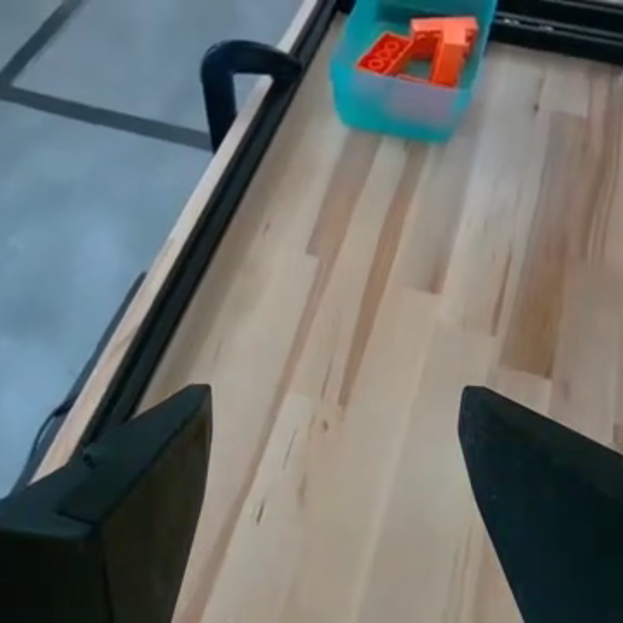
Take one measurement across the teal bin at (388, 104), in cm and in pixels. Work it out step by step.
Physical size ≈ 13.2 cm
Edge pixels: (339, 48), (478, 74)
Size in pixels = √((478 - 339)² + (74 - 48)²) = 141 px
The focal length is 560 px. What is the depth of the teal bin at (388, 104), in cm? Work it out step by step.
Depth = focal length · physical size / size in pixels = 560 · 13.2 / 141 = 52.4 cm
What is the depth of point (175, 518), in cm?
8.2
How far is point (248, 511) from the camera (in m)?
0.364
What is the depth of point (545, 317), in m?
0.430
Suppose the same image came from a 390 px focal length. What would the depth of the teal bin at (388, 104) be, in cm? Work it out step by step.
Depth = focal length · physical size / size in pixels = 390 · 13.2 / 141 = 36.5 cm
